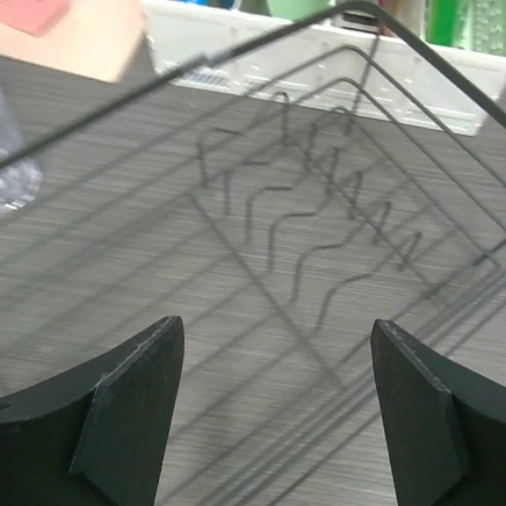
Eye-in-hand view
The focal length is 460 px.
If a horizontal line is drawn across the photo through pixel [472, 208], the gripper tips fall below it.
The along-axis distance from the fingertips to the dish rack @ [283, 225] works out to 20.8 centimeters.
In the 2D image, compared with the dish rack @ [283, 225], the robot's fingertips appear lower.
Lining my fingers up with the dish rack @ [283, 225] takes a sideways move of 0.2 centimeters right.
